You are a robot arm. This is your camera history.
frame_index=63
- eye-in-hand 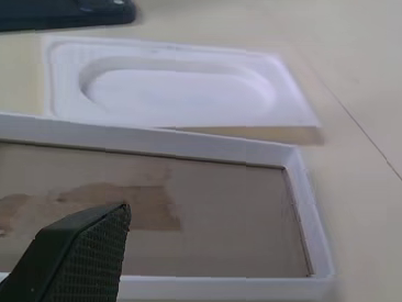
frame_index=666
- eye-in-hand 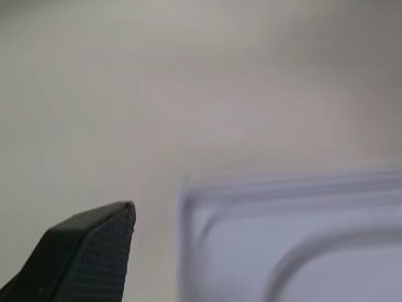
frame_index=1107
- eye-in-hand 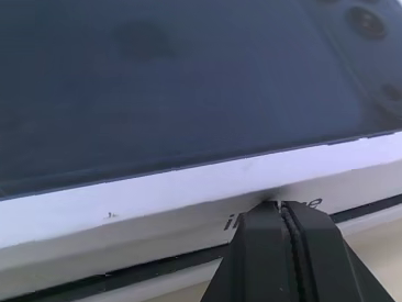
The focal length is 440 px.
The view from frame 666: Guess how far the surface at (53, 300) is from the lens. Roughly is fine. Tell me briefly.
I'd estimate 6 cm.
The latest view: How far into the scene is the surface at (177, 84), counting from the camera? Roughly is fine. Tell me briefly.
10 cm.
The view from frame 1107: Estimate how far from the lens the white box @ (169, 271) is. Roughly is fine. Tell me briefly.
It's 10 cm away.
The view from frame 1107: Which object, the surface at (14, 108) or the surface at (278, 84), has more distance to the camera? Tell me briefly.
It would be the surface at (278, 84).
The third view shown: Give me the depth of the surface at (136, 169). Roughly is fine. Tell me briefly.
About 9 cm from the camera.
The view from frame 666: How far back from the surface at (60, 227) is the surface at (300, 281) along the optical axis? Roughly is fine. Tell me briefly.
The surface at (300, 281) sits 5 cm further back.
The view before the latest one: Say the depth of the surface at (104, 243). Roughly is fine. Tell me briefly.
Depth: 8 cm.
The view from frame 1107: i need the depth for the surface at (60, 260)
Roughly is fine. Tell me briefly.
Close to 9 cm.
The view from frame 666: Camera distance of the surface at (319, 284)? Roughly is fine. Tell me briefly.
Depth: 12 cm.
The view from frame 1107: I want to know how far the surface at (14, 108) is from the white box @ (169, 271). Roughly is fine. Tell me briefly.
Around 5 cm, point to point.
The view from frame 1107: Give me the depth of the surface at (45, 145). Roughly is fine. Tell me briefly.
Its depth is about 9 cm.
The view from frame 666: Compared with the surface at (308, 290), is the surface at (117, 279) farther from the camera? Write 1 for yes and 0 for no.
0
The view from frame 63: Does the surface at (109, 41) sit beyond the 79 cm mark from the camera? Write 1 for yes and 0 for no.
0
